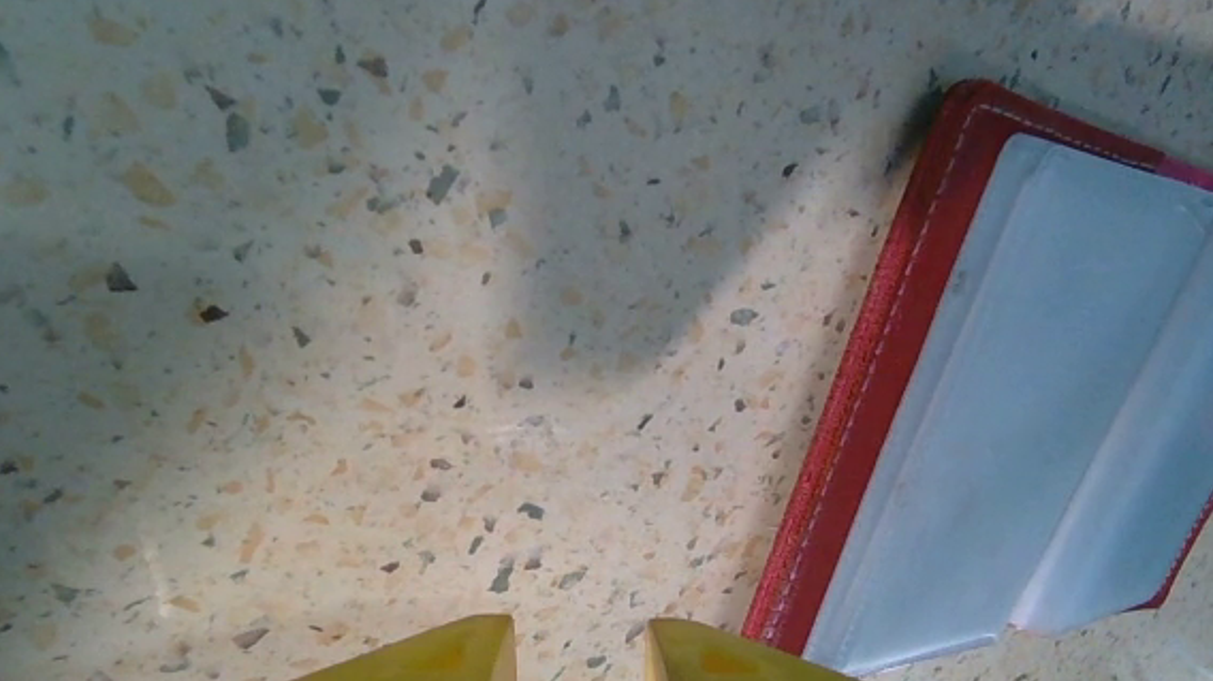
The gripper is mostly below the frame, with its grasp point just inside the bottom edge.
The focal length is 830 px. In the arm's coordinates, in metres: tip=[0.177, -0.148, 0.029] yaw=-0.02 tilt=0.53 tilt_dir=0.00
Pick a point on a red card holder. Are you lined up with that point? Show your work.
Red card holder: pixel (979, 120)
Going straight down, the gripper lands at: (500, 556)
Error right in the picture ≈ 0.068 m
Error up in the picture ≈ 0.050 m
Picture right, in the arm's axes = (cos(yaw), sin(yaw)) = (cos(-0.02), sin(-0.02)) = (1.000, -0.020)
Picture up, in the arm's axes = (-sin(yaw), cos(yaw)) = (0.020, 1.000)
Move = error right × picture right + error up × picture up = 0.068 × (1.000, -0.020) + 0.050 × (0.020, 1.000) = (0.069, 0.049) m
New position = tip + move = (0.177, -0.148) + (0.069, 0.049) = (0.246, -0.099) m
Distance to move = √(0.069² + 0.049²) = 0.085 m
Lined up (within 0.02 m)? 0.085 ≥ 0.02, so no
